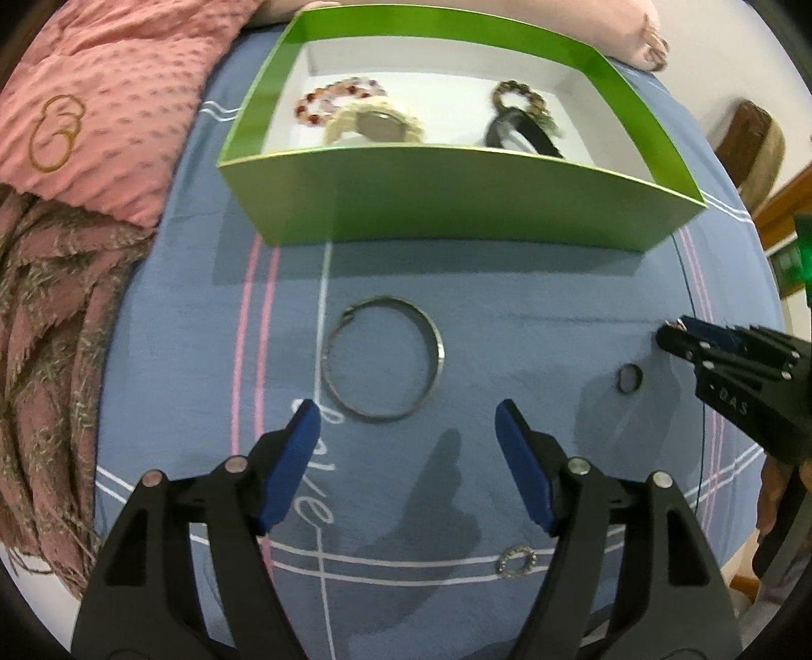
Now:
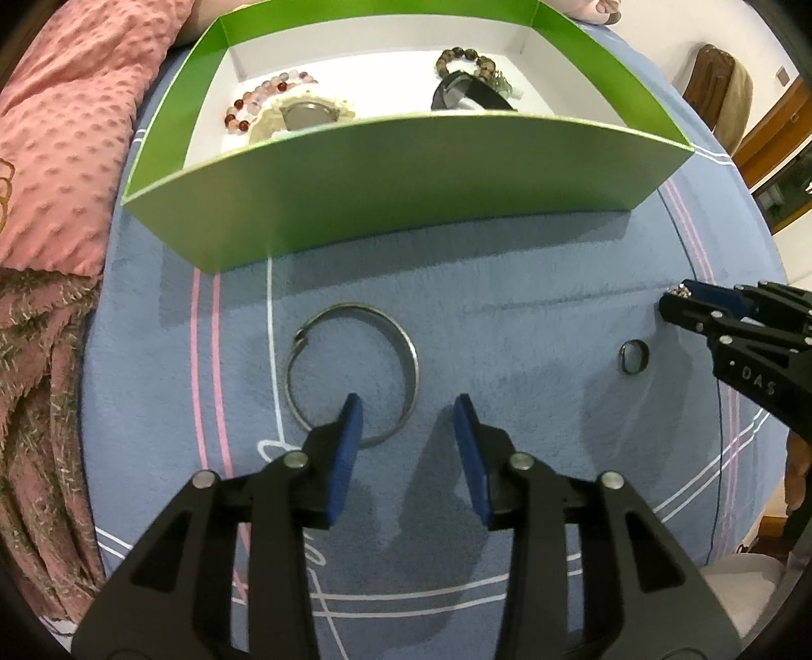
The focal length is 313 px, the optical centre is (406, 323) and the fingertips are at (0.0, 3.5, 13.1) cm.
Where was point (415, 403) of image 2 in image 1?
[435, 388]
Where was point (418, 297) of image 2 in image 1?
[453, 298]
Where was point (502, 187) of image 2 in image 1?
[539, 217]
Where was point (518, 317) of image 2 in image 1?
[535, 328]
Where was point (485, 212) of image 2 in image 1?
[520, 236]
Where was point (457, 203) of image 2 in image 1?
[499, 224]
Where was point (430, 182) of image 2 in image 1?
[483, 203]
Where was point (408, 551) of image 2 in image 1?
[413, 520]
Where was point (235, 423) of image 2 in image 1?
[273, 380]
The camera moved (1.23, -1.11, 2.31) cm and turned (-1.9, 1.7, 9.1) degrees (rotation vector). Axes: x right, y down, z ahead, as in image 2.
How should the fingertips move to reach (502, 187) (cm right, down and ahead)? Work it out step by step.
In image 1: (539, 217)
Lens distortion: too large to triangulate
Depth ≈ 12.8 cm
Right of the camera ≈ 4.4 cm
Down from the camera ≈ -6.2 cm
Offset = (right, down, depth) - fingertips = (4.4, -6.2, 12.8) - (0.0, 3.5, 13.1) = (4.4, -9.7, -0.3) cm
Is that point where the fingertips would close? no
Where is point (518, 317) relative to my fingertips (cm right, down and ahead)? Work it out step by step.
In image 1: (535, 328)
Lens distortion: small
With the camera's turn undone = (535, 328) rotated by (1.9, -1.7, -9.1) degrees = (523, 298)
Disparity in y = 298 - 317 = -19 px
Pixels from centre = 298 - 323 = -25 px
Depth = (focal length · move down - pixels from centre · move ahead) / disparity = (313 · (-1.11) - (-25) · 2.31) / (-19) = (-347.43 - (-57.75)) / (-19) = -289.68 / (-19) = 15.2 cm
Right of the camera ≈ 5.7 cm
Down from the camera ≈ -0.3 cm
Offset = (right, down, depth) - fingertips = (5.7, -0.3, 15.2) - (0.0, 3.5, 13.1) = (5.7, -3.8, 2.1) cm
Is that point where the fingertips would close? no
